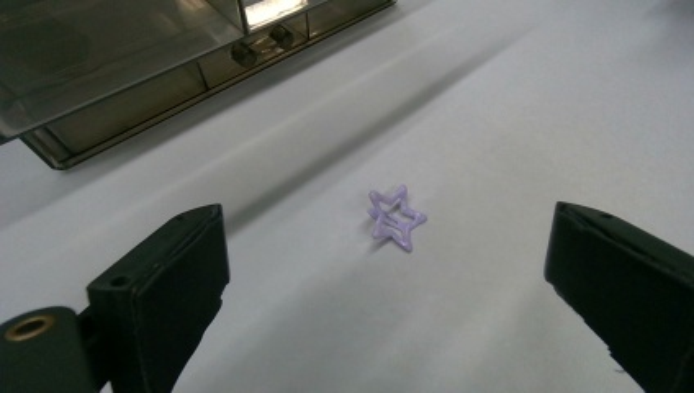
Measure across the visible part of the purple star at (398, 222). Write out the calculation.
True size ≈ 2.5 cm
Opposite edges: (394, 195), (402, 248)
Size in pixels = sqrt((402 - 394)^2 + (248 - 195)^2) = 54 px
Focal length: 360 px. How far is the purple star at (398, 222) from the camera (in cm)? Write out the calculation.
Distance from the camera = focal length * true size / size in pixels = 360 * 2.5 / 54 = 16.7 cm
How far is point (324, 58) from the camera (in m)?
0.223
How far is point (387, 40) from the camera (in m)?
0.235
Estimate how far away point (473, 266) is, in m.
0.149
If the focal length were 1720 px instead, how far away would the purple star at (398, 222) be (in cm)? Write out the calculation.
Distance from the camera = focal length * true size / size in pixels = 1720 * 2.5 / 54 = 79.6 cm
